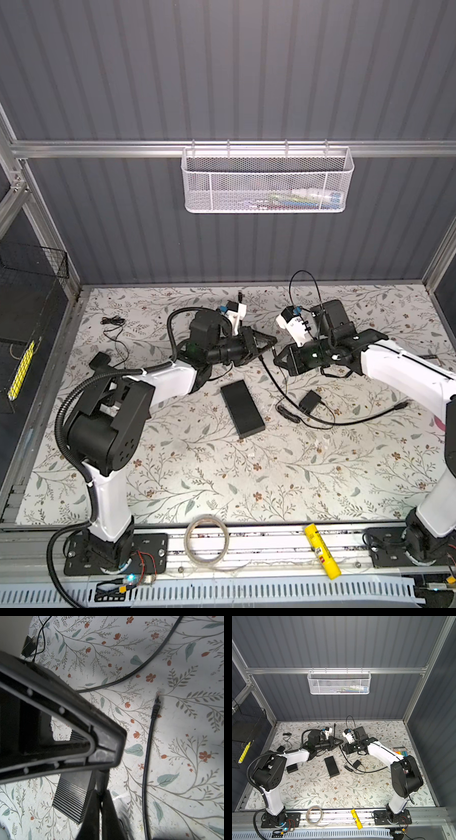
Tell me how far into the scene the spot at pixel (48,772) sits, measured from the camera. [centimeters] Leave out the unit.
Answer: 6.1
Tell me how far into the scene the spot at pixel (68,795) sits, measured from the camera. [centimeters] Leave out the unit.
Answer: 22.1
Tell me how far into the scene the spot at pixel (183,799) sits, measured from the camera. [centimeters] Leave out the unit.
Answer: 18.6
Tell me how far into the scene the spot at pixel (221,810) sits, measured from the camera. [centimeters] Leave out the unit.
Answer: 17.1
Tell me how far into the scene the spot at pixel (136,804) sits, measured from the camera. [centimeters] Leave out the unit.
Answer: 20.5
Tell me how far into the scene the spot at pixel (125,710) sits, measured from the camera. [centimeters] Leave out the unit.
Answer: 24.0
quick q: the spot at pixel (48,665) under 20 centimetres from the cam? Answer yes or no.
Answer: no
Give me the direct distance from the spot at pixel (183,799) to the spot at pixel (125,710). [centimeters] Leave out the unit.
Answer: 15.4
